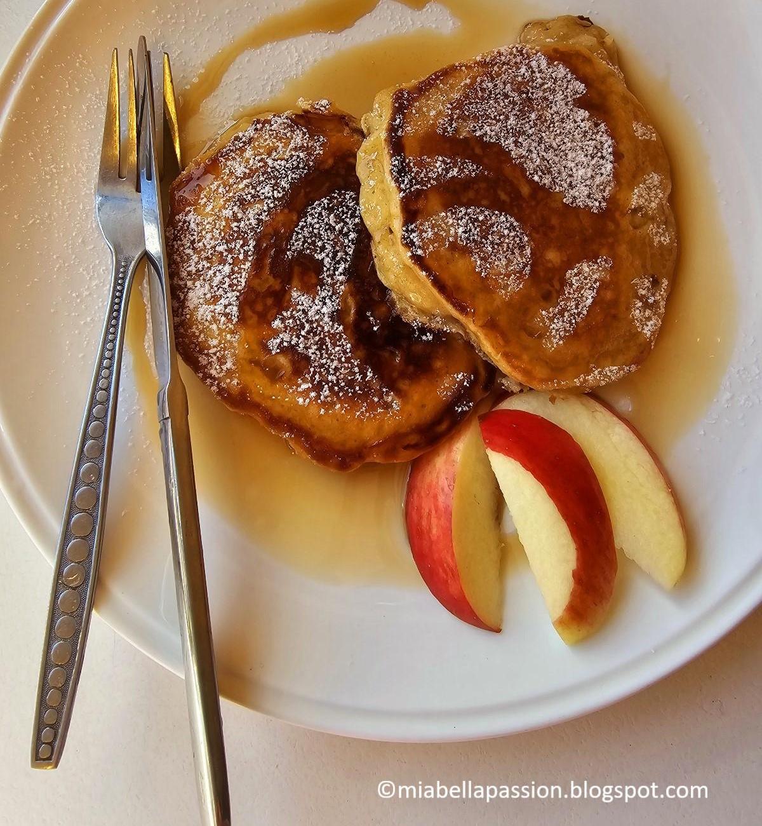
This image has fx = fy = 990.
Prompt: how wide would u say the pancake at <526, 206> is
Answer in a sentence.
Response: The real-world width of the pancake at <526, 206> is close to 8 cm.

Prompt: The silver cutlery at <91, 440>, length end to end? Answer in a sentence.
Response: The true length of the silver cutlery at <91, 440>, not its pixel size, is 18 cm.

Prompt: Could a parallel gripper set to 6 cm close around the apple slice at <555, 517>? (Y/N)
Response: Y

Prompt: Figure out the length of the apple slice at <555, 517>. Answer in a sentence.
Response: End to end, the apple slice at <555, 517> spans about 6 cm.

Prompt: Based on this photo, what's the distance between the silver cutlery at <91, 440> and the pancake at <526, 206>? Answer in a sentence.
Response: A straight line from the silver cutlery at <91, 440> to the pancake at <526, 206> would be 13 cm long.

